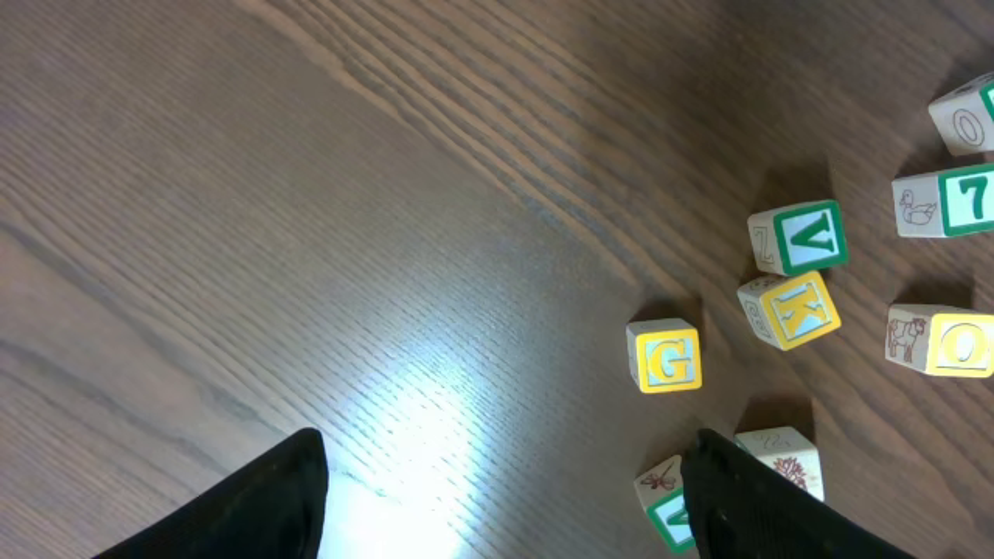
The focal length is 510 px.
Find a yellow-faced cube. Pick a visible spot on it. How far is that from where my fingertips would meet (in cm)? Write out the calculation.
Where the fingertips would meet: pixel (495, 459), depth ≈ 9.5 cm
Yellow-faced cube: pixel (663, 343), depth ≈ 24.5 cm
Ahead = object depth − fingertip depth = 24.5 − 9.5 = 15.0 cm
Right of the fingertips ≈ 8.0 cm
Down from the fingertips ≈ -0.3 cm
Distance = √(ahead² + right² + down²) = √(15.0² + 8.0² + (-0.3)²) = 17.0 cm
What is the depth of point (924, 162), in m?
0.26
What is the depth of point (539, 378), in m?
0.28
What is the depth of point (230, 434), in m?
0.30
